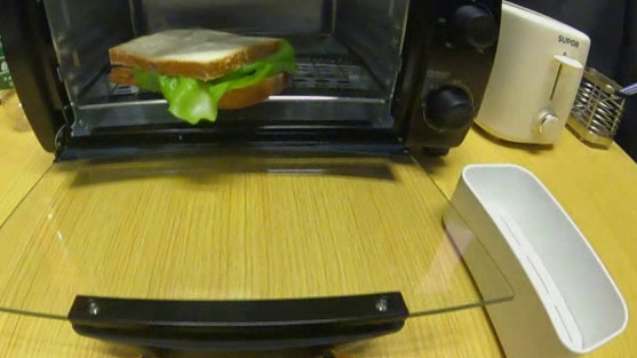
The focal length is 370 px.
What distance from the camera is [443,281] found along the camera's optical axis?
0.663ft

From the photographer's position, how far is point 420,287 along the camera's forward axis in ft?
0.650

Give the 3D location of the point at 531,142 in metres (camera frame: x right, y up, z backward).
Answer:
(0.232, 0.049, -0.344)

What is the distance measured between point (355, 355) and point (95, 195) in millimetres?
217

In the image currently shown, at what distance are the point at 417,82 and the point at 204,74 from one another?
145 millimetres

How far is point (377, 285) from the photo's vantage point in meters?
0.197

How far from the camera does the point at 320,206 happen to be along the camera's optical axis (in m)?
0.247

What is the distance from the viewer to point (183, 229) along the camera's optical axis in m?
0.217

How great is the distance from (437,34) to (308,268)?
18.8 cm

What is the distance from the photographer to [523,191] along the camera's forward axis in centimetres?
22.7

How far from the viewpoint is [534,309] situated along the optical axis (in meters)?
0.141

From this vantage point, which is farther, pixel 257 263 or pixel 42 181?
pixel 42 181

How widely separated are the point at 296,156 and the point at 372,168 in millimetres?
60

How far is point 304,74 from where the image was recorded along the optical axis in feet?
1.022

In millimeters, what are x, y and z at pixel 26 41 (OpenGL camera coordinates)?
(-191, 117, -175)

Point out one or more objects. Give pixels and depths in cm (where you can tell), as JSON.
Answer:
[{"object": "wire holder", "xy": [598, 108]}, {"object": "white toaster", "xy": [538, 85], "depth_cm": 29.6}, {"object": "white tray", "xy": [543, 270], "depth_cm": 20.0}, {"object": "sandwich", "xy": [200, 70], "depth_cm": 22.2}]

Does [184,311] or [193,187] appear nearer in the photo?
[184,311]

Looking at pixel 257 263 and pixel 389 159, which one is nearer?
pixel 257 263
